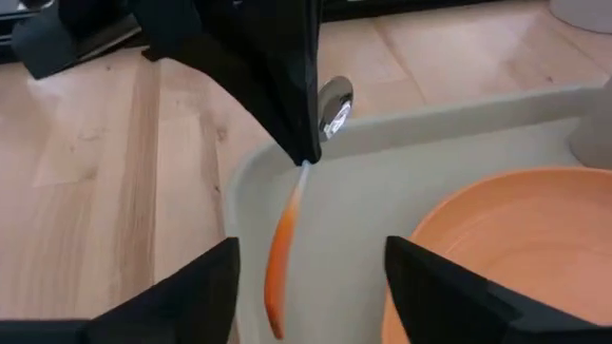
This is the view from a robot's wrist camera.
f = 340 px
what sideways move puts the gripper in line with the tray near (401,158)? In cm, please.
Right: 8.1cm
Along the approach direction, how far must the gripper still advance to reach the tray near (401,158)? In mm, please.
~151mm
